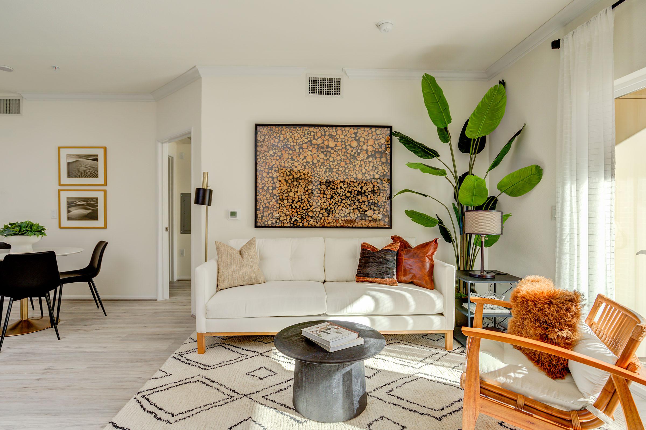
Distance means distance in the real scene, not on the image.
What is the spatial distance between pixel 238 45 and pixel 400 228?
2.42 meters

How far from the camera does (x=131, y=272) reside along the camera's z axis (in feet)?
14.4

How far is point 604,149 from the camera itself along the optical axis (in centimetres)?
223

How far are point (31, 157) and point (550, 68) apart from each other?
5794 mm

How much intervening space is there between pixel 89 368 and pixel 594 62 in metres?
4.08

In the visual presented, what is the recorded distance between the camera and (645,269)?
83.7 inches

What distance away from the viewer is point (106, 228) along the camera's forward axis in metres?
4.39

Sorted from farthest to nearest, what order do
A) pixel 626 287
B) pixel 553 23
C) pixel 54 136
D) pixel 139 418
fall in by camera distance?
pixel 54 136 > pixel 553 23 > pixel 626 287 > pixel 139 418

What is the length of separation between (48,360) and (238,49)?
3.02m

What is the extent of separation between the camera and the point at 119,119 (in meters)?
4.35

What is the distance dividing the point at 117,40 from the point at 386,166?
110 inches

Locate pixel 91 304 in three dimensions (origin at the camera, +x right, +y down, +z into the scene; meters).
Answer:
(-2.83, 1.10, 4.20)

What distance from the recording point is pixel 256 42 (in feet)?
10.2

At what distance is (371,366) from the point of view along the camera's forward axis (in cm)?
244

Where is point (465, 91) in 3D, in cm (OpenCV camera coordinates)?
(156, -136, 376)

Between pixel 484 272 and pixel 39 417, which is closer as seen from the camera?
pixel 39 417

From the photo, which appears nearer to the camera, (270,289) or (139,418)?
(139,418)

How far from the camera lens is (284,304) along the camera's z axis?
8.75 ft

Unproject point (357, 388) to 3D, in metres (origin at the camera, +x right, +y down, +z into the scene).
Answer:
(0.18, 0.93, 1.84)

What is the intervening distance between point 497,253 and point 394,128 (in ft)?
5.63

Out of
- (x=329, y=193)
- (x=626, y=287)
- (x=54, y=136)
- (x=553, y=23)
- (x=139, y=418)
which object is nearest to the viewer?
(x=139, y=418)

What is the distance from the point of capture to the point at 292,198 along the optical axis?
3676 millimetres

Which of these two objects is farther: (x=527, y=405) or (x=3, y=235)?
(x=3, y=235)
